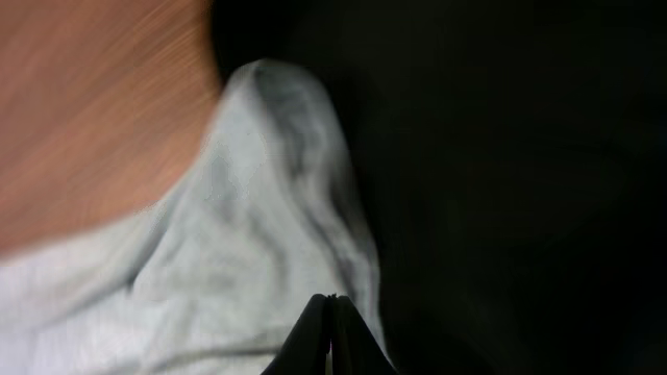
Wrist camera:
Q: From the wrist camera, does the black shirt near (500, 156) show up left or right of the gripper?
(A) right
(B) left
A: (A)
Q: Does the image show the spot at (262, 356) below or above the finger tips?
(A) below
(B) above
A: (A)
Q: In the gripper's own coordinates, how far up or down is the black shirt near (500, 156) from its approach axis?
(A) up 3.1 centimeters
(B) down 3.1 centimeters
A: (A)
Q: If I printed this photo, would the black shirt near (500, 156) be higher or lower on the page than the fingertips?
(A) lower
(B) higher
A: (B)
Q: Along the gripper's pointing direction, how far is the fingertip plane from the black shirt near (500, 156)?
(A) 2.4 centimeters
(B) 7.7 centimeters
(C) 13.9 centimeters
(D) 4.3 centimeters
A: (D)
